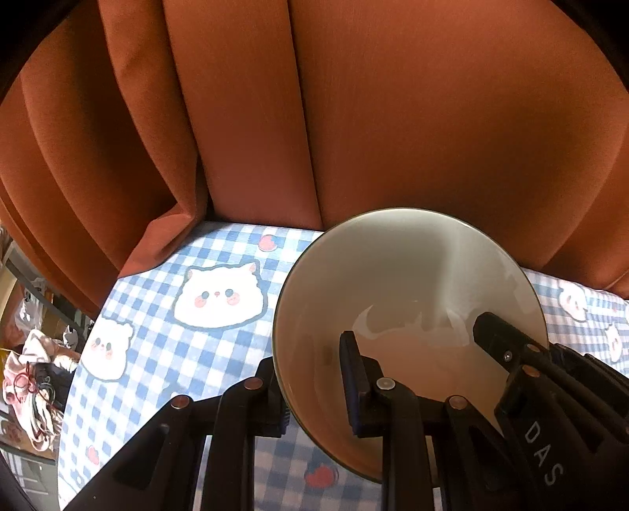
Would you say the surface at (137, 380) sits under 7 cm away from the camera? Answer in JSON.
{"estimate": false}
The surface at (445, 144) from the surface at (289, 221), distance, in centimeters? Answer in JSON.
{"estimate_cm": 19.0}
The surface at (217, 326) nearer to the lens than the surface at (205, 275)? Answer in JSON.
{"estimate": true}
